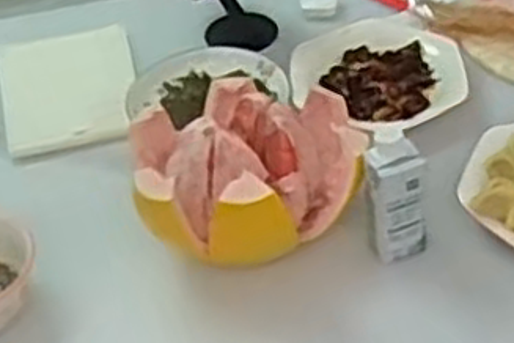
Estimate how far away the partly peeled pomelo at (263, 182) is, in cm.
97.1
